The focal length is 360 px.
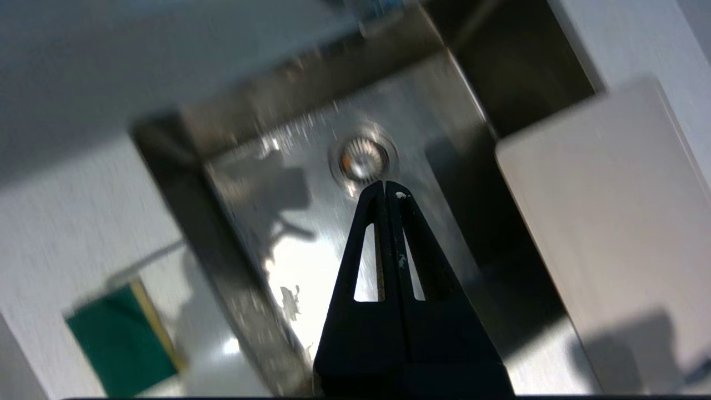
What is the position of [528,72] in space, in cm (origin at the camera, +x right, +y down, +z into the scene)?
(24.3, -18.9, 51.0)

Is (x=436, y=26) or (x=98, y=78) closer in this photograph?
(x=98, y=78)

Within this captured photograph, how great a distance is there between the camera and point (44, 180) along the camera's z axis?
14.03 inches

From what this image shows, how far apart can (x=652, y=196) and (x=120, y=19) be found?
64.1 cm

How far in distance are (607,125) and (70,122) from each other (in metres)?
0.627

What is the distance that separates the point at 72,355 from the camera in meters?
0.312

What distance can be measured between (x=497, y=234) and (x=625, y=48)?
323 mm

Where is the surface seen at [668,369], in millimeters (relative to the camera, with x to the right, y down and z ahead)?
(372, 198, 429)

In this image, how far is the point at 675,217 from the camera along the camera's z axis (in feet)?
1.512

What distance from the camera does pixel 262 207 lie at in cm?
59.1

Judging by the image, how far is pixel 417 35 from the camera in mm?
524

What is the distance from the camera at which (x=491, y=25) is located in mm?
511

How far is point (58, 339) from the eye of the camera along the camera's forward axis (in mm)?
315

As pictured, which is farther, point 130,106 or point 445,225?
point 445,225

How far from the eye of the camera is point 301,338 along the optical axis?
1.861 ft

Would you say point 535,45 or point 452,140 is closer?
point 535,45

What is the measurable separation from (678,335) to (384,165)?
456 millimetres

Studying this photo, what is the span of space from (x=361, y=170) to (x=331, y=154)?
5.9 cm

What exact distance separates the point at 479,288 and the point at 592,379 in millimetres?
202

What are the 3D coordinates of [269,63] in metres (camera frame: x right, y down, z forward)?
(-0.102, -0.162, 0.411)

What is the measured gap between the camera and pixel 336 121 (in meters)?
0.613
